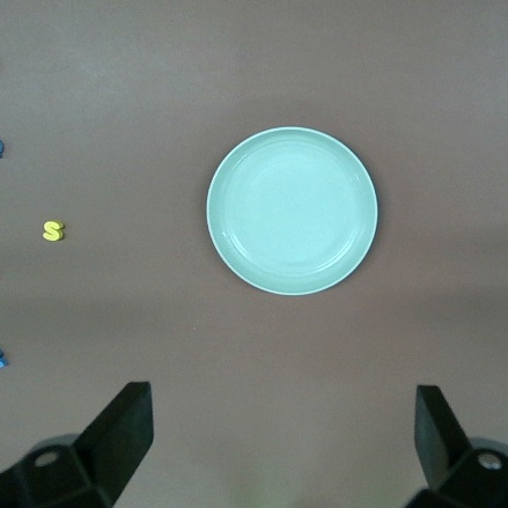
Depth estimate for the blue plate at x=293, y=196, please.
53.5cm

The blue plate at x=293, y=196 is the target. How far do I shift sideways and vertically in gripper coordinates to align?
left 1.5cm, up 5.9cm

